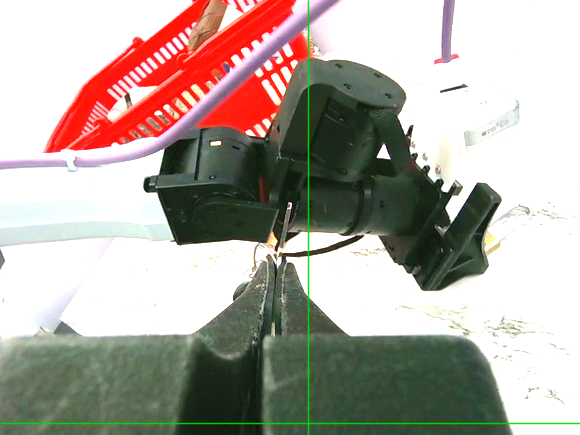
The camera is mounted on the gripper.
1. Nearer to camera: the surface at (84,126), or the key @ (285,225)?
the key @ (285,225)
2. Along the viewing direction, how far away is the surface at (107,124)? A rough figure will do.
48 cm from the camera.
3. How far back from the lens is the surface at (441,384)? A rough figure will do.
Roughly 3 cm.
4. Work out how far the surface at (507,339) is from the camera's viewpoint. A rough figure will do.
Depth: 31 cm.
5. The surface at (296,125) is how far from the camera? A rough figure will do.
The depth is 22 cm.
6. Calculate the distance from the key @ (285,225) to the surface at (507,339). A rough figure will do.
Around 22 cm.
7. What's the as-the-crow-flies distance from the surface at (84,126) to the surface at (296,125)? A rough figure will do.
Straight line: 59 cm.
